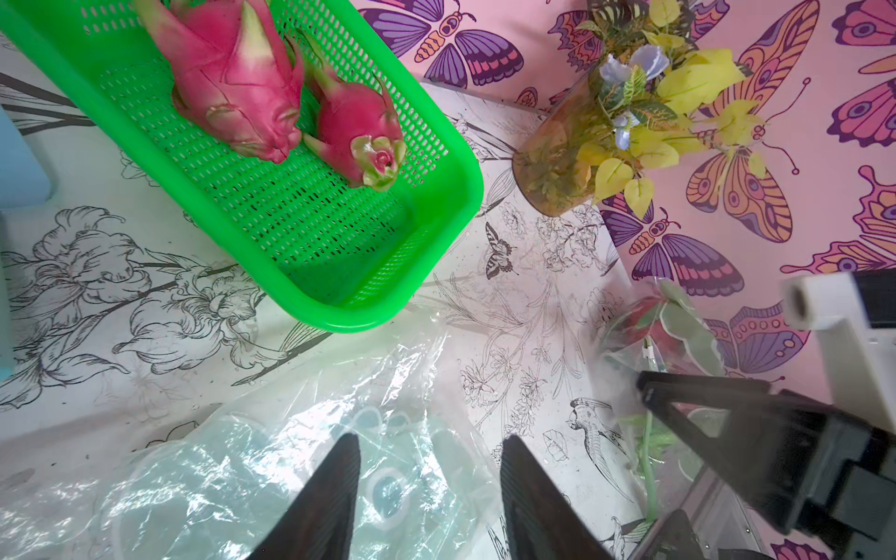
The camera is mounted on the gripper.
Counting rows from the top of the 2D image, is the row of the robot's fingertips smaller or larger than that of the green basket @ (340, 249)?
larger

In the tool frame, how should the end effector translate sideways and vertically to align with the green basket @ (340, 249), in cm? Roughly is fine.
left: 10; down: 4

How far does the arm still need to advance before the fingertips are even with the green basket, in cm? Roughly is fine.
26

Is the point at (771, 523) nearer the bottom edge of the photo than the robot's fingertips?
yes

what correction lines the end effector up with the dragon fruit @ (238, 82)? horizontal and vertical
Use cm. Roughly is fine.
left: 16; up: 10

